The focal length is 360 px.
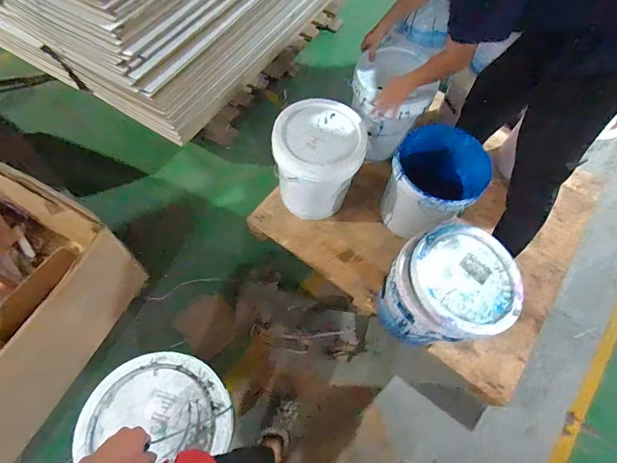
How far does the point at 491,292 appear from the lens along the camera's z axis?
982 mm

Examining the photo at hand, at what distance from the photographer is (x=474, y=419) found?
4.262ft

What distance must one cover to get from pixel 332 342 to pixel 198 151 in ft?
3.468

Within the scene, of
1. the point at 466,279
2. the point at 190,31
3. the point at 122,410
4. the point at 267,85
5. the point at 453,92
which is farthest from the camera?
the point at 267,85

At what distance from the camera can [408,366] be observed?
136.3 cm

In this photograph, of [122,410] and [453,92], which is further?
[453,92]

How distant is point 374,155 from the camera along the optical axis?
58.24 inches

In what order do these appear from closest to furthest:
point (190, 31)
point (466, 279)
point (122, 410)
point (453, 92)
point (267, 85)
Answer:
point (122, 410)
point (466, 279)
point (190, 31)
point (453, 92)
point (267, 85)

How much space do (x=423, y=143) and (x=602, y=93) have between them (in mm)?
539

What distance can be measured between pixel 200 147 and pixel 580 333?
1.831 m

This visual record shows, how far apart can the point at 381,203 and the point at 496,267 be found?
58.3 cm

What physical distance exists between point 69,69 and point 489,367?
207.8cm

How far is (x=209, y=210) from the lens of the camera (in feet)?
5.210

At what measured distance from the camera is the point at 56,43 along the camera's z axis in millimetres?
1326

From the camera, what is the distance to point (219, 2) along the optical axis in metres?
1.339

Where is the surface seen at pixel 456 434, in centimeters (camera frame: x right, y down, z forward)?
(52.7, 72.5, 128.6)

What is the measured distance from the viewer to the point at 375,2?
216.0cm

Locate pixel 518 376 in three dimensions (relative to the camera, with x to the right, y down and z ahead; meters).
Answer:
(0.746, 0.513, 1.280)

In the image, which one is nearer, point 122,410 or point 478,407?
point 122,410

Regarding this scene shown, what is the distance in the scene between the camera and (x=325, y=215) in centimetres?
146.7

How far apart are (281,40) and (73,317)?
1527 mm

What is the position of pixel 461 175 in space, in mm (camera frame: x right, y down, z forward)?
(568, -208, 1341)

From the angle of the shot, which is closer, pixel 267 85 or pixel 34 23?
pixel 34 23
